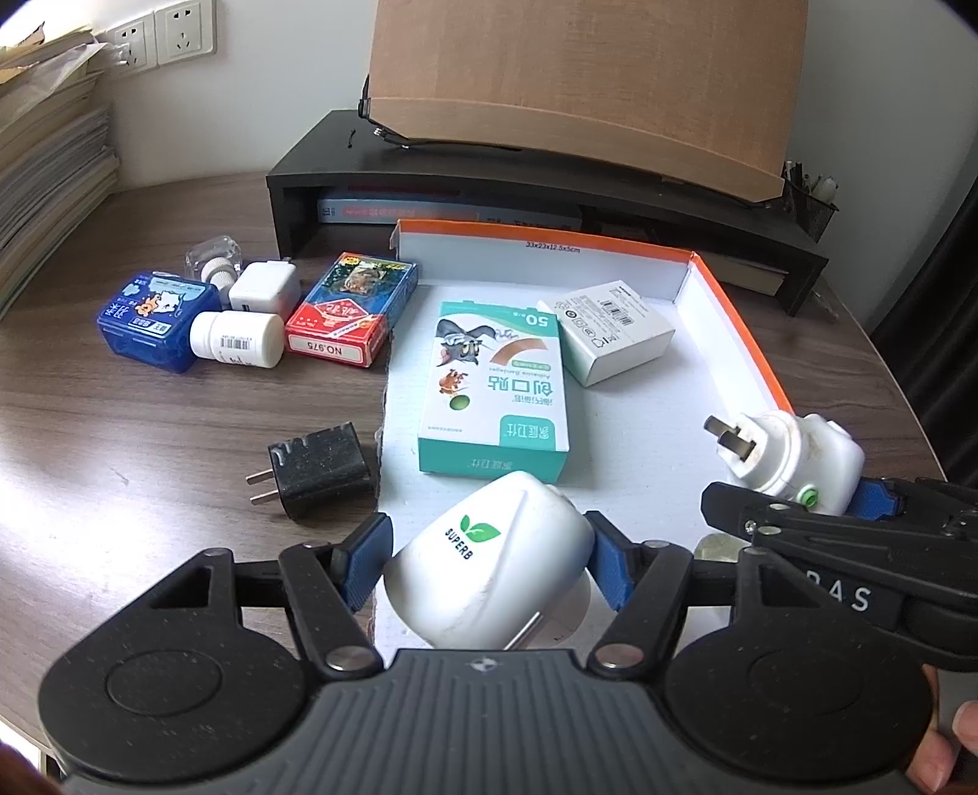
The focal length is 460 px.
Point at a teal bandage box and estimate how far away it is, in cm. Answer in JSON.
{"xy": [495, 391], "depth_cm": 22.2}
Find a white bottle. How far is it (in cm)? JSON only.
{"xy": [239, 340], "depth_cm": 23.4}
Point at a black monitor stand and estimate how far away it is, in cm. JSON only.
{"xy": [550, 195], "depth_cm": 30.1}
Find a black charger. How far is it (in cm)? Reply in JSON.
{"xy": [321, 471], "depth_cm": 19.8}
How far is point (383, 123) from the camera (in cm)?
29.7
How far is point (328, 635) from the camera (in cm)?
6.6
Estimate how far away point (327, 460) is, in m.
0.202
